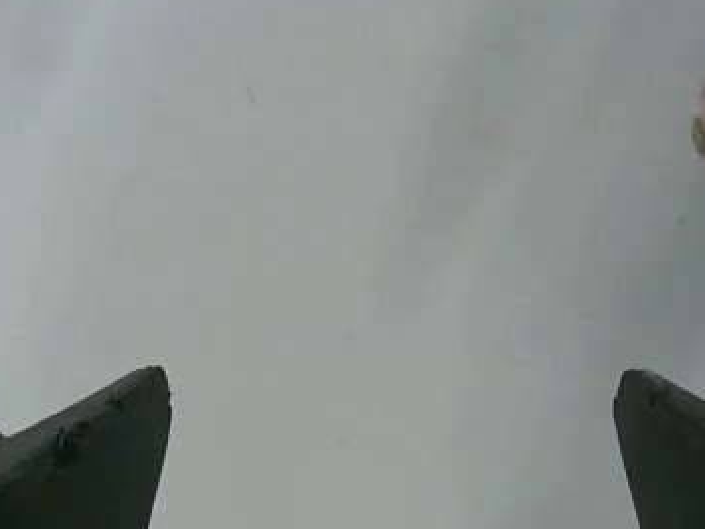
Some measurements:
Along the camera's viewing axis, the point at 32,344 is 0.463m out.
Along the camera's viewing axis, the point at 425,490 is 0.335m out.
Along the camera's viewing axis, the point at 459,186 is 0.325m out.
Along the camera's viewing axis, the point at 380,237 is 0.344m out.
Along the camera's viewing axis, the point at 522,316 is 0.312m out.
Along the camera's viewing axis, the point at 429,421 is 0.333m out.
